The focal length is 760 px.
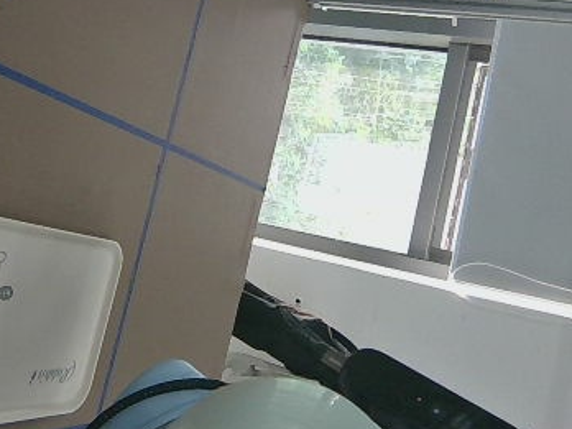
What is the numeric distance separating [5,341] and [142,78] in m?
0.373

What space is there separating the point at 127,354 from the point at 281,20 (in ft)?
2.138

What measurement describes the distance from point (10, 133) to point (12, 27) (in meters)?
0.111

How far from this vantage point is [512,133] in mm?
2340

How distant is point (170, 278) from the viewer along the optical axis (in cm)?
116.9

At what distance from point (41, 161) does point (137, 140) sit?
19.3 cm

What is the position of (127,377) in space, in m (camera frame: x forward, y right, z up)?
(1.106, -0.230, -0.235)

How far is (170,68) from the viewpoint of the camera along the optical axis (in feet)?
3.425

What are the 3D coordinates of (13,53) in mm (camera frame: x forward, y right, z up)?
(756, -279, 165)

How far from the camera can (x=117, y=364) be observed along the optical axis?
1.074m

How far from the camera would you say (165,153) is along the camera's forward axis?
1.078m

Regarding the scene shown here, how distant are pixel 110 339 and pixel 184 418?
0.802 metres

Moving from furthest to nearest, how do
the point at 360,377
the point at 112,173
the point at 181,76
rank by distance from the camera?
the point at 181,76
the point at 112,173
the point at 360,377

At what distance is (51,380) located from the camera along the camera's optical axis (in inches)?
36.62

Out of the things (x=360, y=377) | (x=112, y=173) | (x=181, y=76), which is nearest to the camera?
(x=360, y=377)

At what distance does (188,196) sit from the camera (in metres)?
1.171

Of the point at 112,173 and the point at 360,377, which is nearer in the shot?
the point at 360,377

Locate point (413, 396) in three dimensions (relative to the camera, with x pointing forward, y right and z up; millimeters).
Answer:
(356, 57, -82)

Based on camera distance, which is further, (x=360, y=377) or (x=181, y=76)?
(x=181, y=76)

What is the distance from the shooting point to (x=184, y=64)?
1.080m

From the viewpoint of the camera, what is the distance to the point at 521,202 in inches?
91.26

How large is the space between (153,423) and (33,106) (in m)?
0.462
